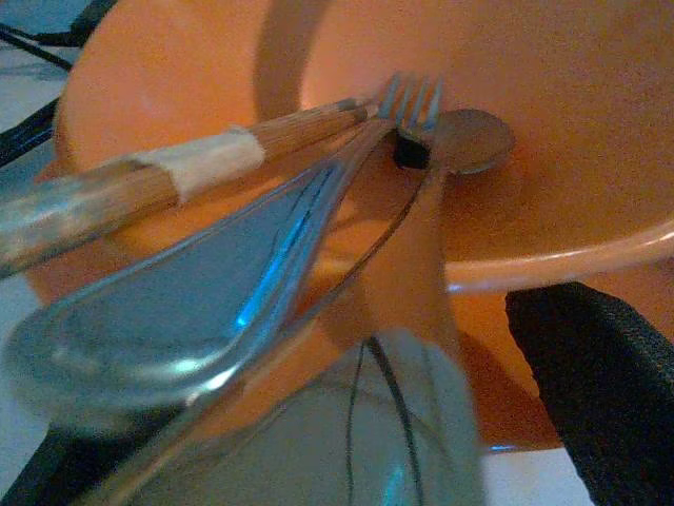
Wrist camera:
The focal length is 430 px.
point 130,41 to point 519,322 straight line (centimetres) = 13.5
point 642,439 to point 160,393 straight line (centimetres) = 6.7
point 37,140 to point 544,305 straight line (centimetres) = 22.0
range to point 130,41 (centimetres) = 12.9
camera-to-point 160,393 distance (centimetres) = 5.3
